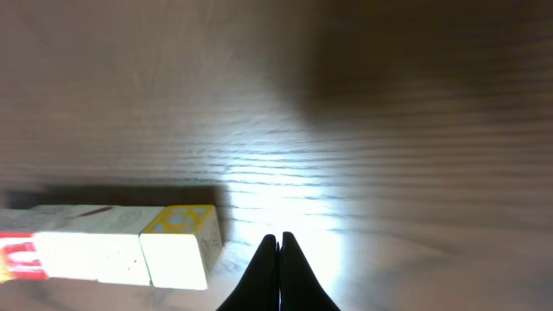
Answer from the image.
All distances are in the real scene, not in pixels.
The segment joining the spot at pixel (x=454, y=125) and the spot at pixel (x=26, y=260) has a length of two hundred twenty-four millimetres.
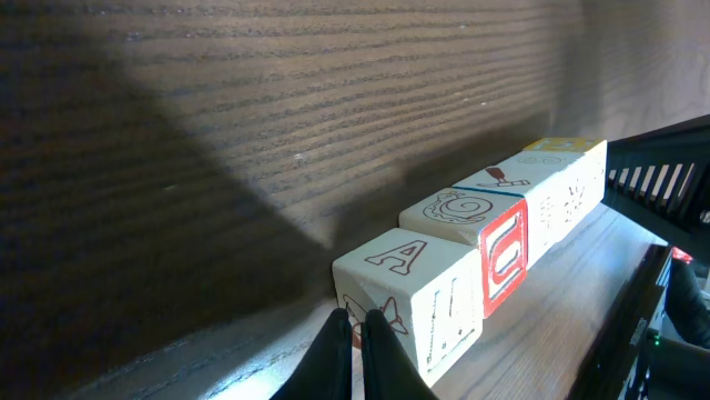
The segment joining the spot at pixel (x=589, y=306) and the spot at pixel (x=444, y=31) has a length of two hundred ninety-six millimetres.
